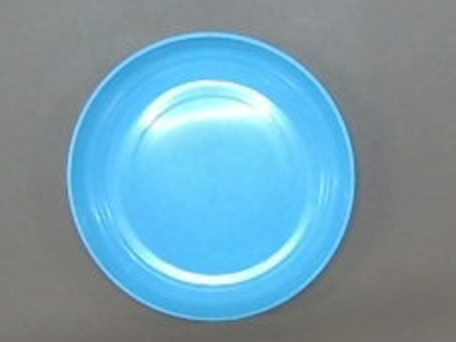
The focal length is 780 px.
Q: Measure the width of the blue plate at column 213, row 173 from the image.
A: Probably around 19.7 cm.
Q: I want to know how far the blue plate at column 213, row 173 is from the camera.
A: Estimated at 54.6 cm.
